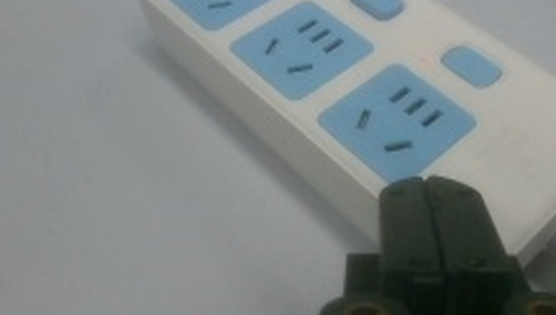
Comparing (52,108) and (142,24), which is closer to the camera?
(52,108)

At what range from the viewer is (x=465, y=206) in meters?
0.10

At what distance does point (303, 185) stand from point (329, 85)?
3.5 cm

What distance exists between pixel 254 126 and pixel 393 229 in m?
0.10

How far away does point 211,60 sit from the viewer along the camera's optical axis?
18.7cm

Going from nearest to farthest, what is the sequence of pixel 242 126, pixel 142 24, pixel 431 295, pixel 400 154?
pixel 431 295 → pixel 400 154 → pixel 242 126 → pixel 142 24

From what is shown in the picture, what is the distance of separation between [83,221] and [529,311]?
0.15 metres

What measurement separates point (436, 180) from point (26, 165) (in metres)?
0.14

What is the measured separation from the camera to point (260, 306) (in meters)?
0.16

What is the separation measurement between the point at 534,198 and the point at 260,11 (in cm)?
10.9

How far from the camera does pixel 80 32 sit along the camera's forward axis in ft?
0.79

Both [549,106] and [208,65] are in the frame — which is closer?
[549,106]

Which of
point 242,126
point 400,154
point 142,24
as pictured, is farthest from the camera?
point 142,24

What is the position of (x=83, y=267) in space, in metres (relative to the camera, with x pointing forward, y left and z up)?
(0.176, 0.057, -0.033)

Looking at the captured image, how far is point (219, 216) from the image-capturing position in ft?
0.59

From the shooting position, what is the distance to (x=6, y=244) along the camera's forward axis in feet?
0.61

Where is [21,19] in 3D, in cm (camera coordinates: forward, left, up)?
(25.1, 10.2, 5.6)

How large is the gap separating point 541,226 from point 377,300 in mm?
80

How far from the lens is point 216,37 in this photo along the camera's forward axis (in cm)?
18.7

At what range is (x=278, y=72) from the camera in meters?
0.17

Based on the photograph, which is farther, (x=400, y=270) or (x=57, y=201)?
(x=57, y=201)

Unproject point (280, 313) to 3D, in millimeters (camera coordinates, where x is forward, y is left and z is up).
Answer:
(159, -1, -45)

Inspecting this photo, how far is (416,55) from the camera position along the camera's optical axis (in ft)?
0.57
